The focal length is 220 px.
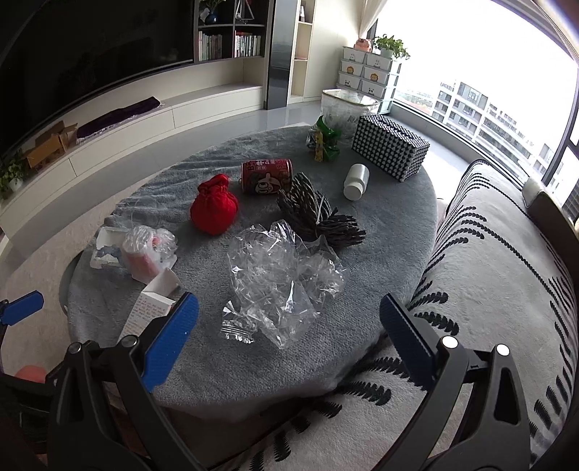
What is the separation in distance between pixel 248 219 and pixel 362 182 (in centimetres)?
22.8

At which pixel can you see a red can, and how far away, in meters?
(267, 176), 0.379 meters

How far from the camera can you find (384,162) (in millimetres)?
517

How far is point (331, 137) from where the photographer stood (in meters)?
0.476

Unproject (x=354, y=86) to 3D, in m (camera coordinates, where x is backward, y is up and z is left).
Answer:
(-2.147, 1.747, -0.780)

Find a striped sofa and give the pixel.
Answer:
(499, 275)

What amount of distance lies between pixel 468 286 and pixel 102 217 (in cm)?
141.7

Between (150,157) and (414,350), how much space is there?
1.651m

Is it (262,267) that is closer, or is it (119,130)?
(262,267)

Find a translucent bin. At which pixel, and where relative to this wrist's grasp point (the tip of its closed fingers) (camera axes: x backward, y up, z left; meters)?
[347,105], offset (-0.383, 0.378, -0.156)

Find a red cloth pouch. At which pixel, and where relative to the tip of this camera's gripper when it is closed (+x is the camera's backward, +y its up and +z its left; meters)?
[214,208], offset (-0.184, 0.072, 0.110)

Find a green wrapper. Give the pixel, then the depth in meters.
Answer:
[324, 140], 0.486 meters

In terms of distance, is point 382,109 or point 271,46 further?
point 382,109

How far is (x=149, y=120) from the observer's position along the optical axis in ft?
4.146

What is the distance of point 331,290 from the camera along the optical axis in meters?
0.278

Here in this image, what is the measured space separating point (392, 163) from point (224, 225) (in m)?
0.429

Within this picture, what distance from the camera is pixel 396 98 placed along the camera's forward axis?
221.7cm

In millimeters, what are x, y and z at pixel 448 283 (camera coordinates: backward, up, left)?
(-311, -88, -279)

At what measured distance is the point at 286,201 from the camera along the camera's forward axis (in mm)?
350

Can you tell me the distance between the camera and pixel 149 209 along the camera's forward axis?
1.188 ft

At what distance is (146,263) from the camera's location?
0.807ft

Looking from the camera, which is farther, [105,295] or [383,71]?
[383,71]

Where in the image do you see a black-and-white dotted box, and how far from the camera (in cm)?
(391, 147), 48.0 cm
